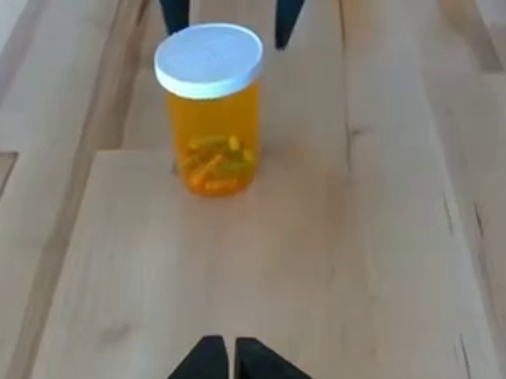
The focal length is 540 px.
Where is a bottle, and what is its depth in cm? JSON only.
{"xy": [210, 109], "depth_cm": 22.3}
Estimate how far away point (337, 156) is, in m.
0.270
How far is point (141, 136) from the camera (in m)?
0.295
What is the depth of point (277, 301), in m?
0.224
